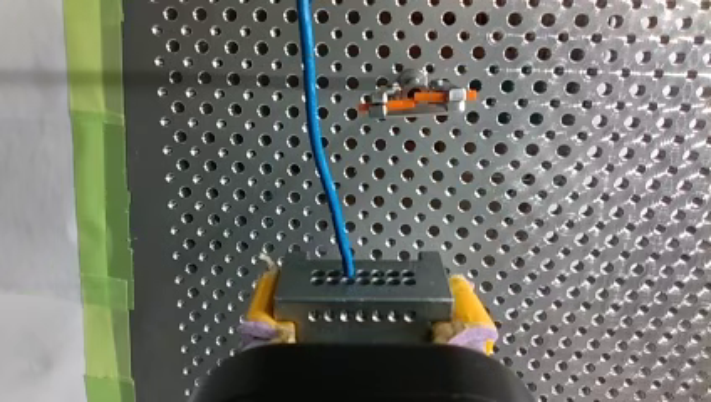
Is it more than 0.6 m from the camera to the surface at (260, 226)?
No
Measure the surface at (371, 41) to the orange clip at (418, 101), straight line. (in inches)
6.5 in
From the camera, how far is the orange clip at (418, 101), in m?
0.176 m
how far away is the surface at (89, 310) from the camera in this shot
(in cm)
40.3 cm
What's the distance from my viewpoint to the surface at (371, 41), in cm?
32.3 cm
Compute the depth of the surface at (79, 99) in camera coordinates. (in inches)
14.0 in
